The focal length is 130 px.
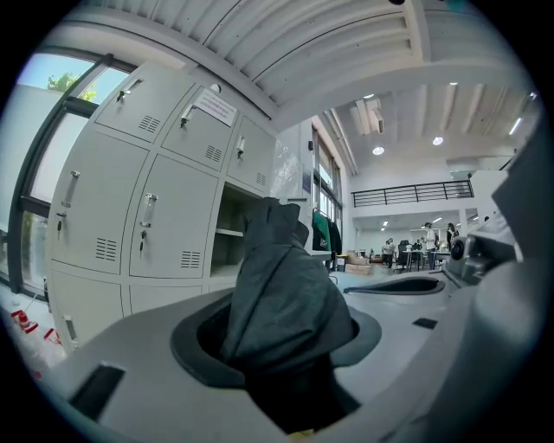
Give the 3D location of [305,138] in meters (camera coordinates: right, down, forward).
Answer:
(0.540, -1.606, 2.256)

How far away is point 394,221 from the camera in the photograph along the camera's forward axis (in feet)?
17.007

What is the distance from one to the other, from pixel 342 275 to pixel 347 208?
9.476 ft

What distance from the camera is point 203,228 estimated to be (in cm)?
45.7

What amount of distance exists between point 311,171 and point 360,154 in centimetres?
517.7

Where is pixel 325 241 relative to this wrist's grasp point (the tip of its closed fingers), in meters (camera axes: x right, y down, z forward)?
(0.705, 0.264, 1.758)

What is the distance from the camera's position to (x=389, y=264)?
192.01 inches

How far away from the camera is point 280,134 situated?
1631mm

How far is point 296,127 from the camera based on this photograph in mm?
2024

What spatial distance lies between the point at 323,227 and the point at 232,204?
1532 millimetres

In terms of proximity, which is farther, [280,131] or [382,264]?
[382,264]

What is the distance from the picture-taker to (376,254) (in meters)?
5.795

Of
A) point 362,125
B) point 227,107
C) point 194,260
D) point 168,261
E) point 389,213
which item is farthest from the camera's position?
point 389,213

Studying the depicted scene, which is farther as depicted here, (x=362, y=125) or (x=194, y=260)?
(x=362, y=125)

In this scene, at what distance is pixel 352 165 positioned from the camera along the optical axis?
5.416 meters

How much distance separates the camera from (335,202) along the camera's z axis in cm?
456.5

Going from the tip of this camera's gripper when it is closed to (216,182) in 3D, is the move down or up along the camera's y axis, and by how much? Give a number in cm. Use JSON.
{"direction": "up", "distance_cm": 21.0}

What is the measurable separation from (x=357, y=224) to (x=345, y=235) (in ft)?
6.349

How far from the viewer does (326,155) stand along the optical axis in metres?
4.648

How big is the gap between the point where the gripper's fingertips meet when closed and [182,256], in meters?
0.445

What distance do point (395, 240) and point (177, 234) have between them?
809.0cm

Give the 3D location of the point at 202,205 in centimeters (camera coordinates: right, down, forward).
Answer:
(-28.5, -5.8, 45.5)

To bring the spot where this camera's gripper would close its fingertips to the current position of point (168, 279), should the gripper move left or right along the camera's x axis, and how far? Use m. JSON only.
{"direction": "left", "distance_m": 0.375}

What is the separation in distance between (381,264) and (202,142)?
7686 millimetres

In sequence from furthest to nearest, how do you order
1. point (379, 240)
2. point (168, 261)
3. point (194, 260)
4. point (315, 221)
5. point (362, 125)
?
point (379, 240) → point (362, 125) → point (315, 221) → point (194, 260) → point (168, 261)

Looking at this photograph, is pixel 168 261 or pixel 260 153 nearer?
pixel 168 261

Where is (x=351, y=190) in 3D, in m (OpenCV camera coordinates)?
(3.592, -1.459, 5.789)
